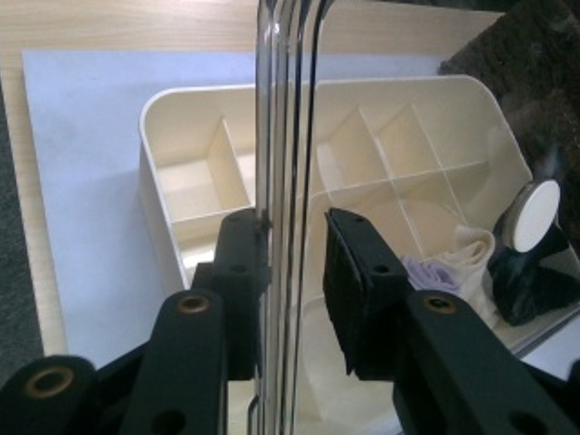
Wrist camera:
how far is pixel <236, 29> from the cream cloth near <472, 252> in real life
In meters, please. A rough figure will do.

About 0.28 meters.

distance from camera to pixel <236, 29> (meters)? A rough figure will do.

Around 0.37 meters.

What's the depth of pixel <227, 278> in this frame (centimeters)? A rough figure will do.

8 centimeters.

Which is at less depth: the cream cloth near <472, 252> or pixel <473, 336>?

That would be pixel <473, 336>.

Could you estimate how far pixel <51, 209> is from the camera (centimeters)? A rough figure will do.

Looks like 23 centimeters.

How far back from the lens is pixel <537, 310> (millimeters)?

Roughly 299 millimeters from the viewpoint.

